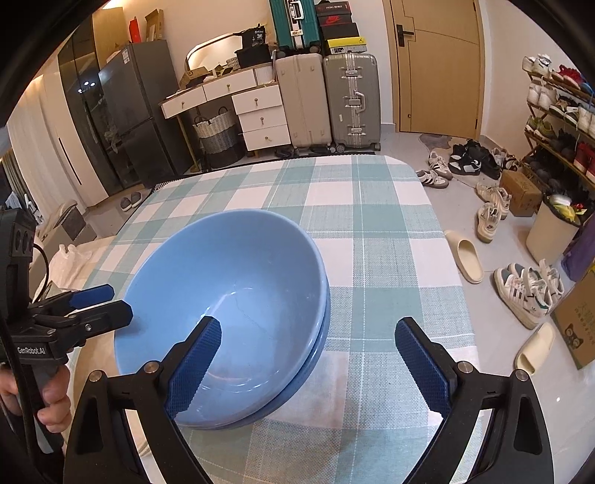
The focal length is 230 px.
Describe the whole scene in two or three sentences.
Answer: A gripper with blue pads reaches over a table with a checked cloth, where blue bowls are stacked. Behind the table are suitcases, a white set of drawers and a dark fridge. Shoes are scattered on the floor to the right, near a full shoe rack.
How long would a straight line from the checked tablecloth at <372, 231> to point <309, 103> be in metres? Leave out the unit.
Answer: 1.533
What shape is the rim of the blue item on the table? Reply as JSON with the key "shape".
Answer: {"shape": "round"}
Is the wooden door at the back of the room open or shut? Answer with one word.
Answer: Shut
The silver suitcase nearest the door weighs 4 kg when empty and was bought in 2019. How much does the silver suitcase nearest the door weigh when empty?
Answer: It weighs 4 kg when empty.
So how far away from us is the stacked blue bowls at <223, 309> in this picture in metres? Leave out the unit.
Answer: 0.230
